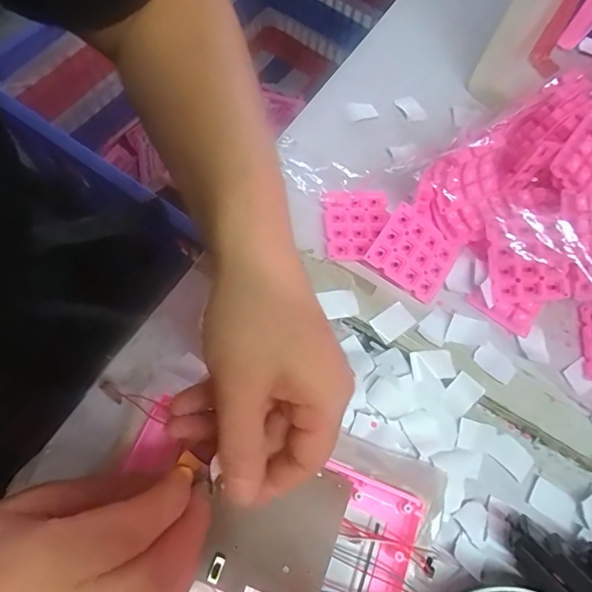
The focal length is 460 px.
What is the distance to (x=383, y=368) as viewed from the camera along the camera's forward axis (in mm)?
327

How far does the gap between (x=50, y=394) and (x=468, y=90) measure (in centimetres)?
47.6

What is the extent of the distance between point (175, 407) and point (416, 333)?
17.5 centimetres

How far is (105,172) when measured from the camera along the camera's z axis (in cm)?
65.4

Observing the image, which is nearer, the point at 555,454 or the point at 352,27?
the point at 555,454

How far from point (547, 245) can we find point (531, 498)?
0.563 feet

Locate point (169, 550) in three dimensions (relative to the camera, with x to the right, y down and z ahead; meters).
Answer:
(-0.052, 0.106, 0.190)

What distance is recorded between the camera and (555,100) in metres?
0.32

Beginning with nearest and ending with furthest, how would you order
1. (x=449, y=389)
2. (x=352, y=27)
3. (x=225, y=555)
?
1. (x=225, y=555)
2. (x=449, y=389)
3. (x=352, y=27)

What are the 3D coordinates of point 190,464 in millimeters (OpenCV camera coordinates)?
(-51, 81, 220)

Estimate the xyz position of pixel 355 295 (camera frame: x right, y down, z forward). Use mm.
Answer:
(43, 0, 334)

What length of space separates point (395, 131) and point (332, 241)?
5.28 inches

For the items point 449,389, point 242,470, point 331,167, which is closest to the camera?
point 242,470

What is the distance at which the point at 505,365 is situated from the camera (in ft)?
1.07

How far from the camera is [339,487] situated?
0.26m

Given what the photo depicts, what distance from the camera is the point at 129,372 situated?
1.013ft

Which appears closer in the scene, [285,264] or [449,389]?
[285,264]

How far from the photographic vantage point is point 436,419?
0.31 meters

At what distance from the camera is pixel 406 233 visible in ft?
1.08

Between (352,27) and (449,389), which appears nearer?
(449,389)

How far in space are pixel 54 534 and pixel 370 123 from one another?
14.61 inches

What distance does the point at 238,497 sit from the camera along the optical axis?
0.676 feet

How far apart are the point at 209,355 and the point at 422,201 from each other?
0.21 metres
